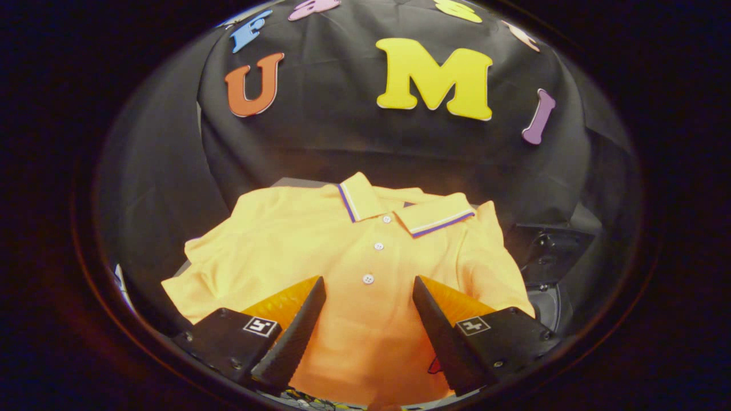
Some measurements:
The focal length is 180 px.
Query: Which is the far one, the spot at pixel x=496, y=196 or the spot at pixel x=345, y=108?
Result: The spot at pixel x=496, y=196 lies farther out.
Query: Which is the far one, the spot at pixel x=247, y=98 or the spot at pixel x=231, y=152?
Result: The spot at pixel x=231, y=152 lies farther out.
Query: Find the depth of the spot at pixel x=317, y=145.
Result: Maybe 58.2 centimeters.
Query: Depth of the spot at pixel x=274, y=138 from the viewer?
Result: Somewhere near 57.1 centimeters.
